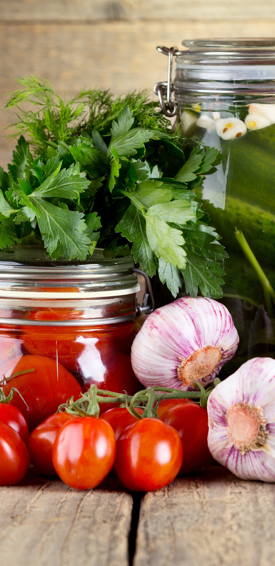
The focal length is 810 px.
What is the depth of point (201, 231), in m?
0.469
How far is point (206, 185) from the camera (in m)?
0.491
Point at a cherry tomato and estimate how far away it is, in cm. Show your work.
Location: (84, 451)
Edges: (74, 487), (93, 417)
Apparent span = √((93 - 74)² + (487 - 417)²) = 73 px
True span ≈ 3.4 cm
Depth = focal length · true span / apparent span = 810 · 3.4 / 73 = 37.7 cm
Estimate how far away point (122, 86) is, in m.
0.677
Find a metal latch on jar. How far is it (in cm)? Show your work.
Location: (168, 85)
Edges: (166, 115), (168, 47)
Apparent span = √((168 - 166)² + (115 - 47)²) = 68 px
True span ≈ 4.5 cm
Depth = focal length · true span / apparent span = 810 · 4.5 / 68 = 53.6 cm
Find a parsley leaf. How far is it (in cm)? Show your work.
Location: (138, 239)
Edges: (127, 210), (152, 275)
Apparent span = √((152 - 127)² + (275 - 210)²) = 70 px
True span ≈ 4.0 cm
Depth = focal length · true span / apparent span = 810 · 4.0 / 70 = 46.3 cm
